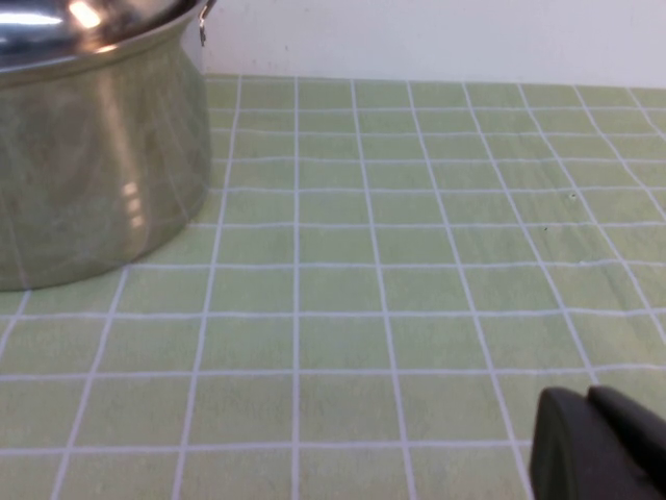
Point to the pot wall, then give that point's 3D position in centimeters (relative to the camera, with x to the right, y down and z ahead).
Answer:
(95,177), at (-11.7, -4.2, 31.4)

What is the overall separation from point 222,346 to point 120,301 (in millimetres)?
63

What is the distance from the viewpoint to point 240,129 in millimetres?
473

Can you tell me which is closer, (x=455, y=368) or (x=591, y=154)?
(x=455, y=368)

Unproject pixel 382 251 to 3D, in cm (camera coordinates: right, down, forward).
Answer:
(3.1, -0.7, 37.9)

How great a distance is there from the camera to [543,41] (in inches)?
20.96

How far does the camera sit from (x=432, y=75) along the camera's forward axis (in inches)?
21.64

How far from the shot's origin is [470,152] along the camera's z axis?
1.536 feet

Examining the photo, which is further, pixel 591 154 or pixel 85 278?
pixel 591 154

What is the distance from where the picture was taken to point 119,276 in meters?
0.348

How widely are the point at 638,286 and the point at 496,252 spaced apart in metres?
0.081

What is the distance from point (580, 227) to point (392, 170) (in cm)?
12.9

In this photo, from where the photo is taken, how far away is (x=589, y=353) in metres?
0.328

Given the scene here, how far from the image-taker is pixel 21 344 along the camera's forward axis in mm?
309

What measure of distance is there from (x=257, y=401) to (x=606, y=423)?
21.1cm

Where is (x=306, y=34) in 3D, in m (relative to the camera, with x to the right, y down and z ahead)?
(-0.020, -0.189, 0.525)

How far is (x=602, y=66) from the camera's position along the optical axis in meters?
0.548

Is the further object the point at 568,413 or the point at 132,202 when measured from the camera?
the point at 132,202
